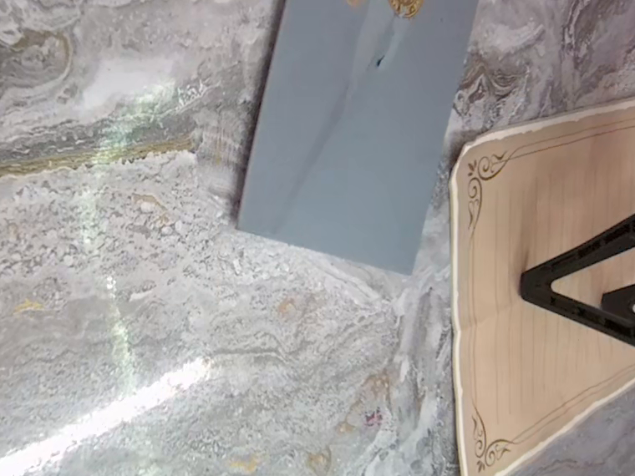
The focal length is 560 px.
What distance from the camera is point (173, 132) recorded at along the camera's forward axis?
7.44 inches

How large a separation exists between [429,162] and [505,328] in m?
0.11

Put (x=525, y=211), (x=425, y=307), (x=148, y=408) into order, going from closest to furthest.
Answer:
(x=148, y=408)
(x=425, y=307)
(x=525, y=211)

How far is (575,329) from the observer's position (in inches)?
15.79

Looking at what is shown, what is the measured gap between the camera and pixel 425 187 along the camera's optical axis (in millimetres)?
285

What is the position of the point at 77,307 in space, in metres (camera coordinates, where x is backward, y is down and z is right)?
(-0.173, 0.022, -0.079)

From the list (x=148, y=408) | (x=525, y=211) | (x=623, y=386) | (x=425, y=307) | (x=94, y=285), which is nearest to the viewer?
(x=94, y=285)

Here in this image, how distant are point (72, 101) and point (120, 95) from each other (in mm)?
17

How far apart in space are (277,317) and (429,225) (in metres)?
0.10

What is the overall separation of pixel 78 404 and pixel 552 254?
287mm

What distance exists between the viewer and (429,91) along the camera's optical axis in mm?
277

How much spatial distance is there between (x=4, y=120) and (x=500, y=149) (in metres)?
0.25

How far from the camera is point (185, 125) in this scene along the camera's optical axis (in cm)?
19.3

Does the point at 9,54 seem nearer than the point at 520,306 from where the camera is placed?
Yes

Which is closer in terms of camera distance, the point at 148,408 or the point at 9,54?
the point at 9,54

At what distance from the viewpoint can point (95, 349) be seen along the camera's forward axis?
0.589ft

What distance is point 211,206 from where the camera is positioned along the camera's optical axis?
0.20m

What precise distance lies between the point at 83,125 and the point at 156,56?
34mm

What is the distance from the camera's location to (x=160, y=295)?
0.637ft

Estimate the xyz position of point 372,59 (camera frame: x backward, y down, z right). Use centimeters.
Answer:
(-24.8, -7.0, 2.0)

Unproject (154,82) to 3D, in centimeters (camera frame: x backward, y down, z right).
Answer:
(-18.1, -4.9, -5.5)

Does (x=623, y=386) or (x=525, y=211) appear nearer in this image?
(x=525, y=211)

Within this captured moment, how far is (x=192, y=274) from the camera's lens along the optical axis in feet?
0.66
